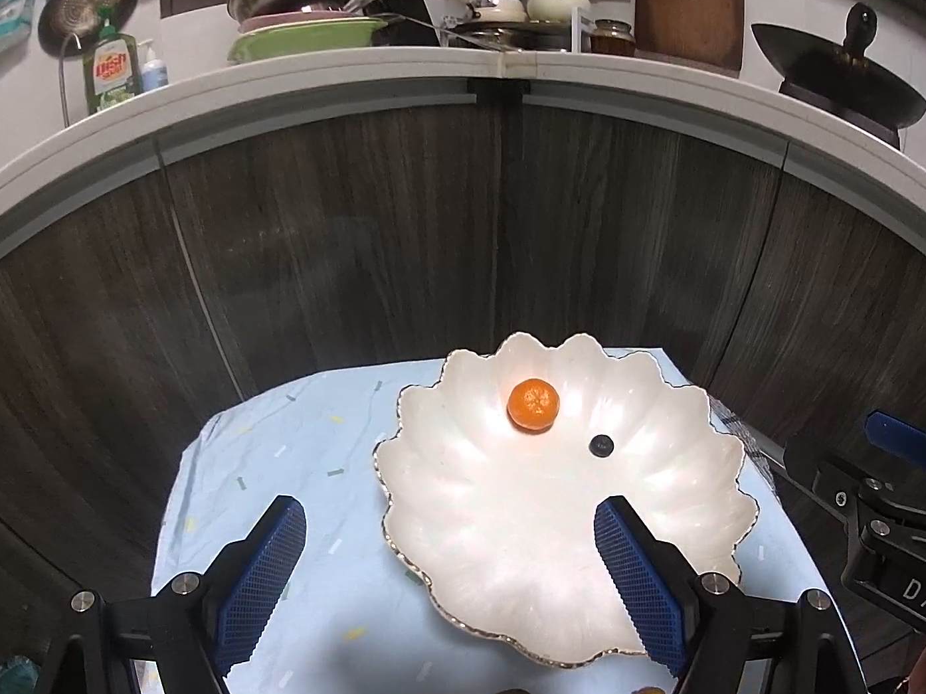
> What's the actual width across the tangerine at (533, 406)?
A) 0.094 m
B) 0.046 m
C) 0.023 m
B) 0.046 m
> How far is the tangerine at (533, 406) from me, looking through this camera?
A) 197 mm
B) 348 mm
B) 348 mm
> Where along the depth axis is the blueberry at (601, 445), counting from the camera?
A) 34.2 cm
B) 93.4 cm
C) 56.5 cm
A) 34.2 cm
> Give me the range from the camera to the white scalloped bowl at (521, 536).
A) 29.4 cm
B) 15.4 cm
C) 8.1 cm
A) 29.4 cm
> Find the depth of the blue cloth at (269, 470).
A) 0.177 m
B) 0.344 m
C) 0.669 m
B) 0.344 m
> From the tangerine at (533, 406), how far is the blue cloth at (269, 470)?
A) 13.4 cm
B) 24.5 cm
B) 24.5 cm
